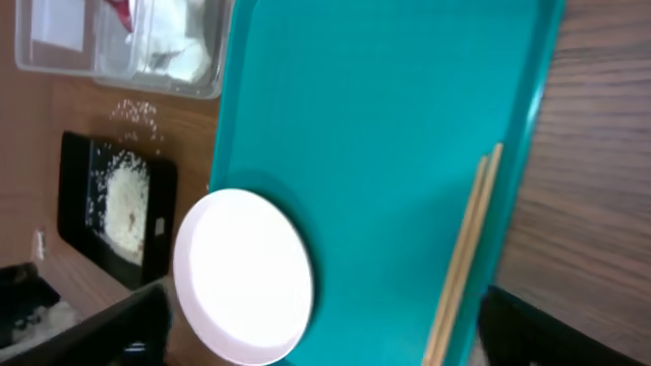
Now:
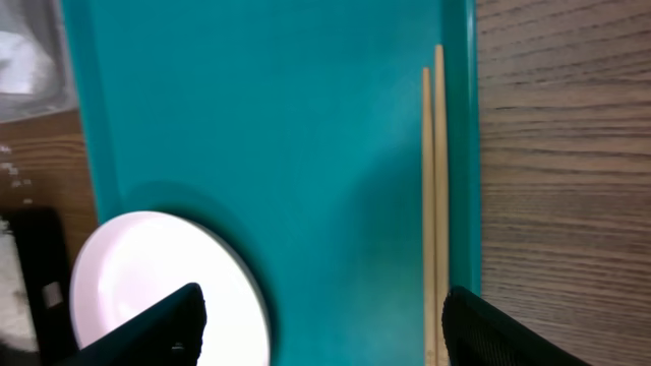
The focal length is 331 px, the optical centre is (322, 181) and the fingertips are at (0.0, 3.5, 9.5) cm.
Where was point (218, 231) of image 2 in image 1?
[293, 219]
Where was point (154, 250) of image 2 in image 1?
[241, 220]
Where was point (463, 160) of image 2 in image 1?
[494, 228]
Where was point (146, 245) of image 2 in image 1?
[237, 215]
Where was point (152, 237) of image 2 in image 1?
[243, 210]
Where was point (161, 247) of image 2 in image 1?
[247, 219]
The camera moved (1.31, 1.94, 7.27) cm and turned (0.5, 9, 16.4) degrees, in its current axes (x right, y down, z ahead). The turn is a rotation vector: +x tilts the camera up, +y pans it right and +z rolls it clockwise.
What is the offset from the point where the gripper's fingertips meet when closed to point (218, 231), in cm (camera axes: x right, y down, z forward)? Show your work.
Same point in image 1: (293, 219)
Lens distortion: small
Corrected for the turn = (293, 219) rotated by (-0.5, -9, -16.4) degrees = (253, 237)
Disparity in x = 253 - 218 = 35 px
Pixels from centre = 253 - 322 = -69 px
Depth = (focal length * move right - pixels from centre * move ahead) / disparity = (331 * 1.31 - (-69) * 7.27) / 35 = (433.61 - (-501.63)) / 35 = 935.24 / 35 = 26.7 cm
Right of the camera = (x - centre x) * depth / focal length = (218 - 322) * 26.7 / 331 = -8.4 cm
Down from the camera = (y - centre y) * depth / focal length = (231 - 181) * 26.7 / 331 = 4.0 cm
Offset = (right, down, depth) - fingertips = (-8.4, 4.0, 26.7) - (0.0, 3.5, 9.5) = (-8.4, 0.5, 17.2) cm
Between the fingers? no
